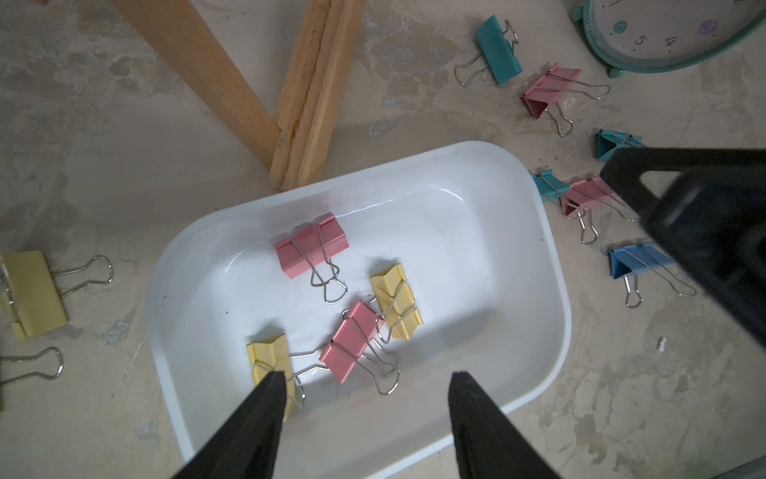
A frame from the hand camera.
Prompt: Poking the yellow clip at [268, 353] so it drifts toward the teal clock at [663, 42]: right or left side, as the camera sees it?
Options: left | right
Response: left

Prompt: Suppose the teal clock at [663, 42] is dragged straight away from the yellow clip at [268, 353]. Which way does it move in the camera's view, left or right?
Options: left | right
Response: right

